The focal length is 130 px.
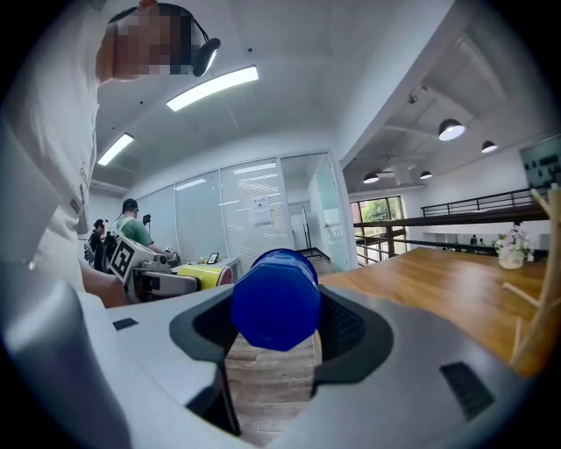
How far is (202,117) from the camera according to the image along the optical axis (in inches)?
81.76

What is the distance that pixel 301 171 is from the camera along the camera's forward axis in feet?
9.423

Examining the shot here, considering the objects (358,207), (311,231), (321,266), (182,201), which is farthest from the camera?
(358,207)

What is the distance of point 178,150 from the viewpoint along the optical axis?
2384mm

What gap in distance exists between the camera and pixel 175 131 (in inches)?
85.46

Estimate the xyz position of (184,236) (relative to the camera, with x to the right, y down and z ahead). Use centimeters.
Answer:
(-187.9, 30.1, 224.4)

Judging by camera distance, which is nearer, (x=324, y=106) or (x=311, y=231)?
(x=324, y=106)

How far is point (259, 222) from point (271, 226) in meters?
0.221

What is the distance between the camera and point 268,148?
7.507 ft

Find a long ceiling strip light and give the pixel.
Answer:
(214,89)

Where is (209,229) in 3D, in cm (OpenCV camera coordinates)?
(-130.8, 15.3, 223.5)

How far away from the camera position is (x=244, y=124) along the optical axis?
232.7 centimetres

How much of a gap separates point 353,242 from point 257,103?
3.147m

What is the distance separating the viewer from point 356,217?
604.6cm

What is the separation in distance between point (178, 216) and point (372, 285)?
3.076 m

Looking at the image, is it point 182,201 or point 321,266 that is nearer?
point 182,201

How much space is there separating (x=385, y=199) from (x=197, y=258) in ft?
27.071

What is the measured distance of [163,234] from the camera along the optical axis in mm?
2264
